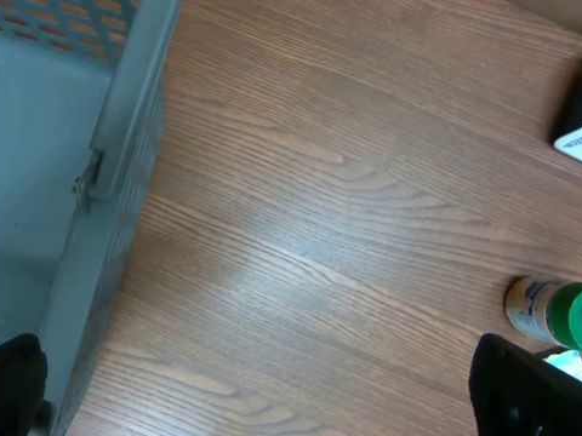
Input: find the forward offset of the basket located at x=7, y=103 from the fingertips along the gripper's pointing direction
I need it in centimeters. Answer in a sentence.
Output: Along the gripper's pointing direction, the basket located at x=7, y=103 lies ahead of the fingertips by 34.6 cm.
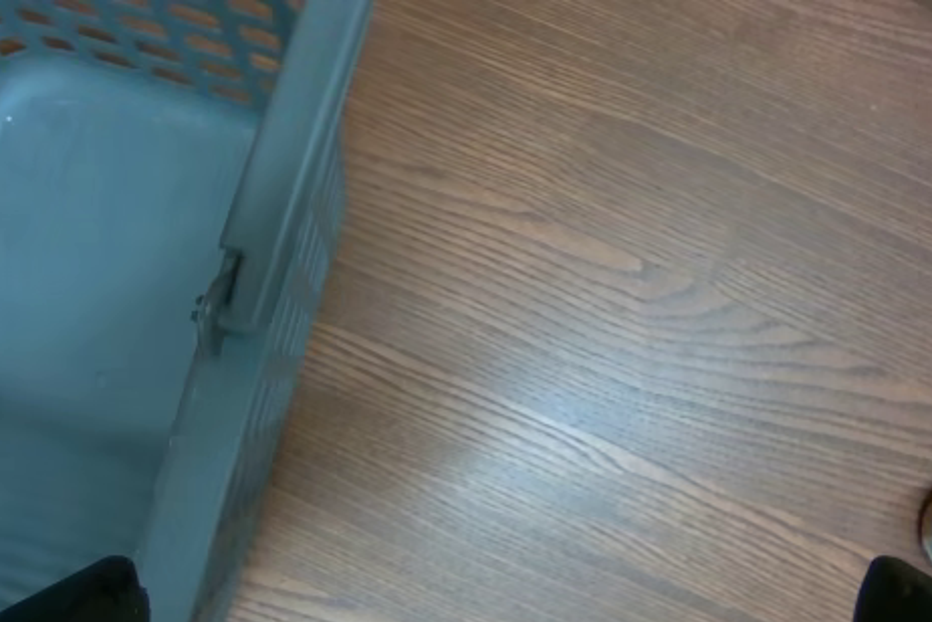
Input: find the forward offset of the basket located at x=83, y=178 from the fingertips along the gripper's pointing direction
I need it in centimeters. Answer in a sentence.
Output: Along the gripper's pointing direction, the basket located at x=83, y=178 lies ahead of the fingertips by 34.5 cm.
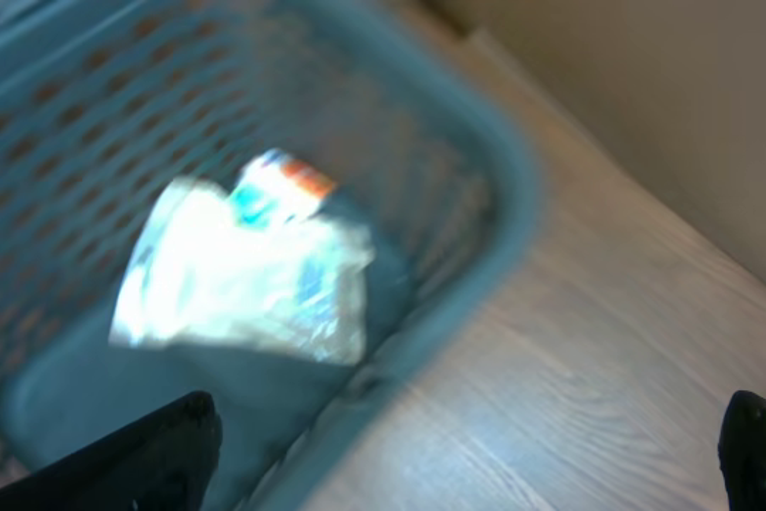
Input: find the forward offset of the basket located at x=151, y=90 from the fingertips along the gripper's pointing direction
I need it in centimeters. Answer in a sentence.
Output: Along the gripper's pointing direction, the basket located at x=151, y=90 lies ahead of the fingertips by 28.6 cm.
